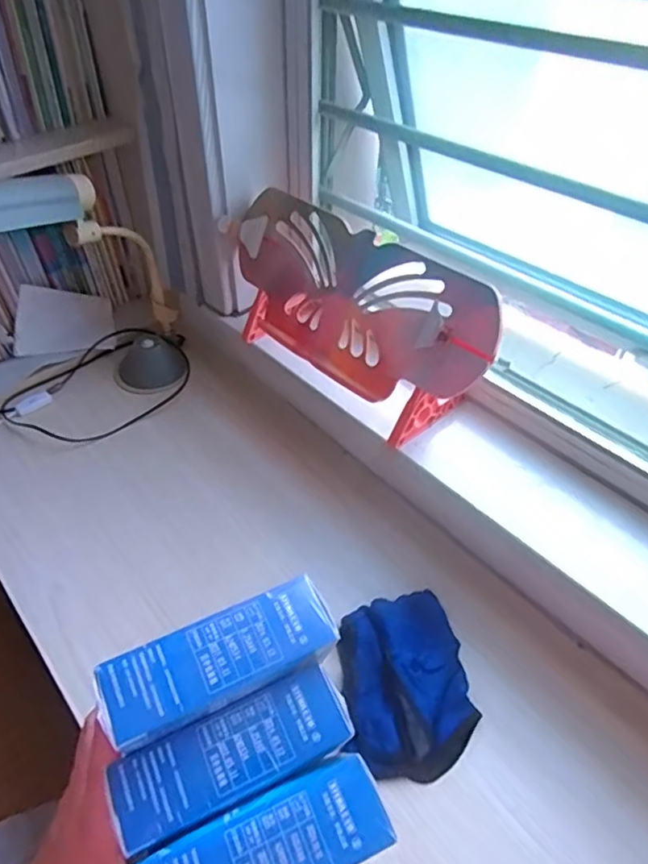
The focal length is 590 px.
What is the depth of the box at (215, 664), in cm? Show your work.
Opposite edges: (97, 715), (326, 605)
Actual size ≈ 12.2 cm
Apparent size = √((326 - 97)² + (715 - 605)²) = 254 px
Distance = focal length · actual size / apparent size = 590 · 12.2 / 254 = 28.3 cm
